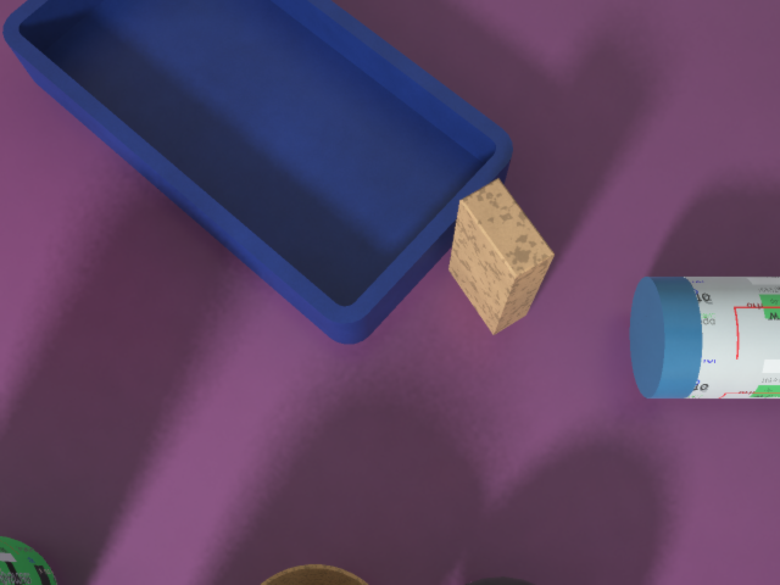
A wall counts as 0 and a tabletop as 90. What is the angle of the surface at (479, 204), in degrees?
90

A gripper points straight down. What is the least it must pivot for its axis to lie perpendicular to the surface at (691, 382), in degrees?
61

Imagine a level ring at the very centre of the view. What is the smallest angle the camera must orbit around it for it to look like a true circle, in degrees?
19

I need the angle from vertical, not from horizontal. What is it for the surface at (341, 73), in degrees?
90

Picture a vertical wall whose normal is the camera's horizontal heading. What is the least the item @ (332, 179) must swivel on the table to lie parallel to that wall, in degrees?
41

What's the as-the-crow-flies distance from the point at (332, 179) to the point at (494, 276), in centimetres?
11

